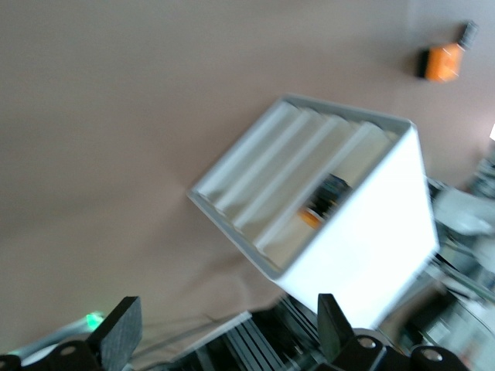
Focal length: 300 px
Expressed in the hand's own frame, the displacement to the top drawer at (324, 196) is 117 mm to the right, 28 mm up and 269 mm forward.
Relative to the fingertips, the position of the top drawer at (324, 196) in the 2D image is higher.
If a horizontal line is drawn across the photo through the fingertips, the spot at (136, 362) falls below it.
